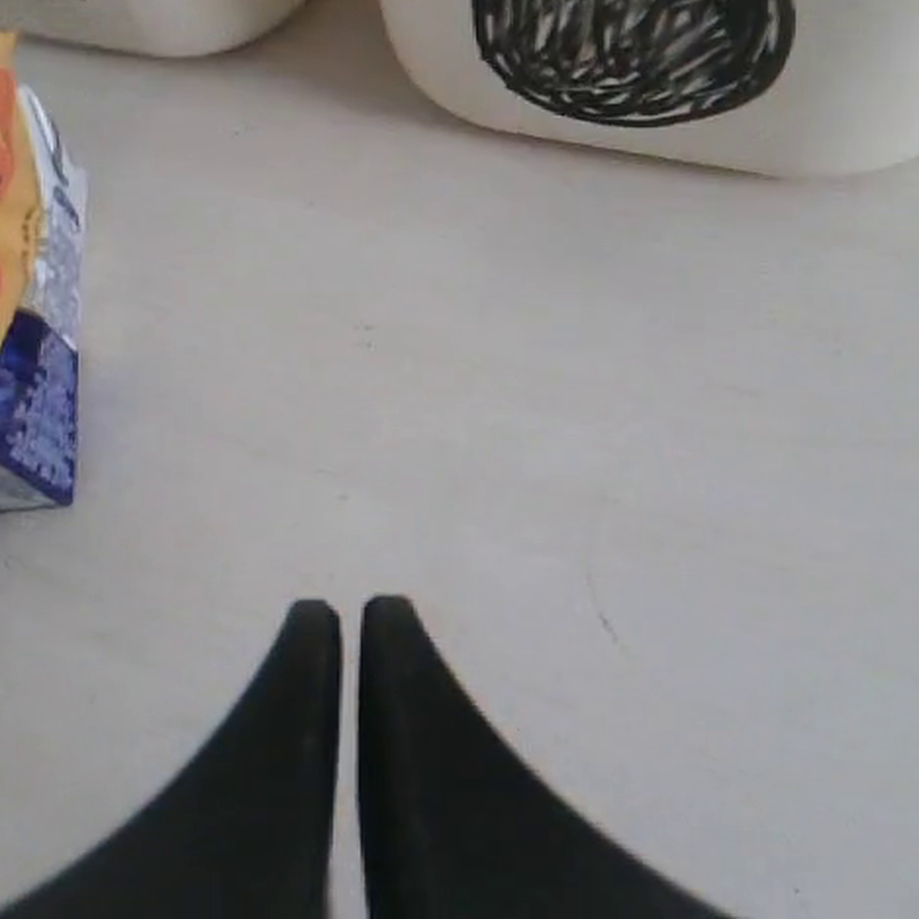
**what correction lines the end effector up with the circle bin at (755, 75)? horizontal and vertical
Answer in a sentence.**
You'd go 8.8 centimetres right and 6.6 centimetres up.

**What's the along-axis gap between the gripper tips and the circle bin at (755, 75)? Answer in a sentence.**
The circle bin at (755, 75) is 12.1 centimetres ahead.

